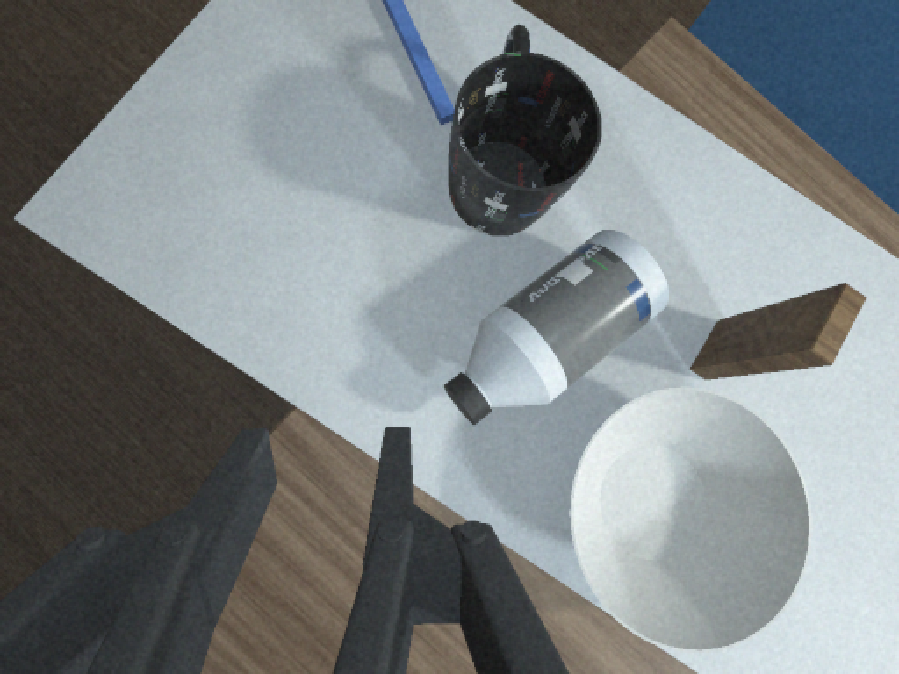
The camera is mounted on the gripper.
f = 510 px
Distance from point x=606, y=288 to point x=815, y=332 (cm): 10
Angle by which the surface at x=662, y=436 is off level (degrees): 47
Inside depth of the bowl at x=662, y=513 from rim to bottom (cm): 5
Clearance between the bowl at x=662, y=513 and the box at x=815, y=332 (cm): 2
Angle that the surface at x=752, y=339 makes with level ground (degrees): 90
